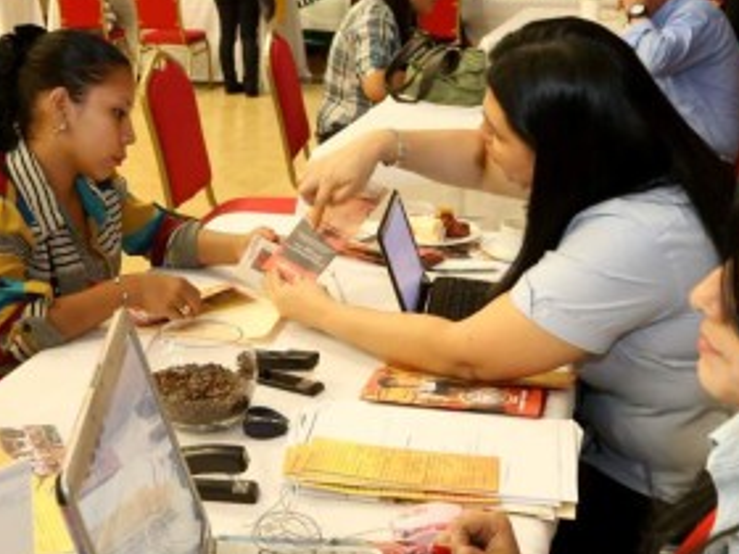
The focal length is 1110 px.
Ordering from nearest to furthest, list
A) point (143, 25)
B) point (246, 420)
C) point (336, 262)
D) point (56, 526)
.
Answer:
point (56, 526)
point (246, 420)
point (336, 262)
point (143, 25)

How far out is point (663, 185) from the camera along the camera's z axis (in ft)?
5.68

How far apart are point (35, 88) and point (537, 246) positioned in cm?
95

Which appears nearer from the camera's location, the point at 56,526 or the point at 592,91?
the point at 56,526

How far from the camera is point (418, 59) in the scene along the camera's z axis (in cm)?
426

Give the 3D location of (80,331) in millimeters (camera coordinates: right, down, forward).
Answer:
(-490, 92, 1847)

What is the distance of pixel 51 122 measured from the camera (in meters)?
2.00

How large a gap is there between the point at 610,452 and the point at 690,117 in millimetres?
2658

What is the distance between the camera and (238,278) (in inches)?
86.1

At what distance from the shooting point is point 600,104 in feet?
5.49

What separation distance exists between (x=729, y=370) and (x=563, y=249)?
2.26ft

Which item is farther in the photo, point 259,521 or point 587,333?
point 587,333

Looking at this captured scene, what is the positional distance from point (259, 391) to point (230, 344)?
0.19 metres

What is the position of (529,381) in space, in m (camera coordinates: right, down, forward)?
(0.24, 0.16, 1.72)

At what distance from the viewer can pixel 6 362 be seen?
6.37 feet

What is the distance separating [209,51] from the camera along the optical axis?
26.8ft

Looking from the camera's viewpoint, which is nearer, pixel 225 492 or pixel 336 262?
pixel 225 492

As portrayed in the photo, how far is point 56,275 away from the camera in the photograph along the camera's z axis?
206 cm

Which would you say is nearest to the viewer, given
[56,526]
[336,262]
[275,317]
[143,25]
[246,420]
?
[56,526]

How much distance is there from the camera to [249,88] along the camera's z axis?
785 cm

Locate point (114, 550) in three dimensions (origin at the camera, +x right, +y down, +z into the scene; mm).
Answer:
(-188, 203, 809)

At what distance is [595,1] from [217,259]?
5.05 metres

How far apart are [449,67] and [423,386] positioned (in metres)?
2.56
